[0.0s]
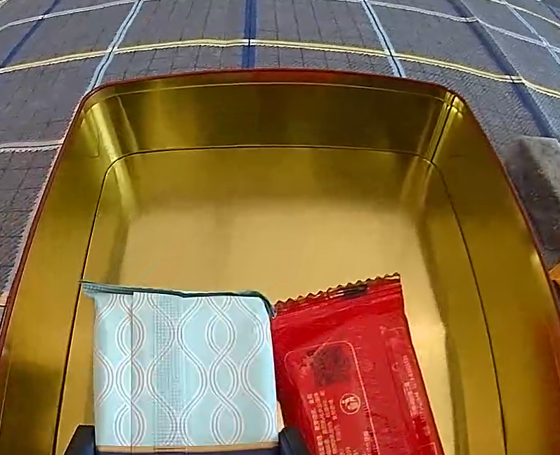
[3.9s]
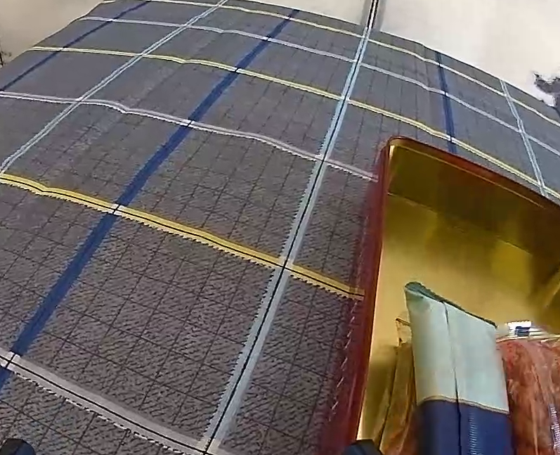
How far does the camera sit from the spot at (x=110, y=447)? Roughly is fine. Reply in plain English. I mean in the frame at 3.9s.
About 6 inches from the camera.
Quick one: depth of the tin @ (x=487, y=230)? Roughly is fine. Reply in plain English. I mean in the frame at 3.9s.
It's about 11 inches away.
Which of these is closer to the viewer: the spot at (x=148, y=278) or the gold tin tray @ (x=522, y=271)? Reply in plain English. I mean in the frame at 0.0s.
The gold tin tray @ (x=522, y=271), I think.
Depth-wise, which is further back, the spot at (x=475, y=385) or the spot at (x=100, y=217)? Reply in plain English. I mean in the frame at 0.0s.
The spot at (x=100, y=217) is further.
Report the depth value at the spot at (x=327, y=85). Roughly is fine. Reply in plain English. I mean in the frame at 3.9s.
16 inches or so.
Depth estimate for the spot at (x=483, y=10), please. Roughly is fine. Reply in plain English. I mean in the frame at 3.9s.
It's roughly 25 inches from the lens.
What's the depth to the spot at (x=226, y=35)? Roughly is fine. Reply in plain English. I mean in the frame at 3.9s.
19 inches from the camera.
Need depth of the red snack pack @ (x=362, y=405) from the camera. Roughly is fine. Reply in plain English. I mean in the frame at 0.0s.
About 5 inches.
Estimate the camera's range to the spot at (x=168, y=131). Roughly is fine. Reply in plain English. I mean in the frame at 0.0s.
Looks like 8 inches.
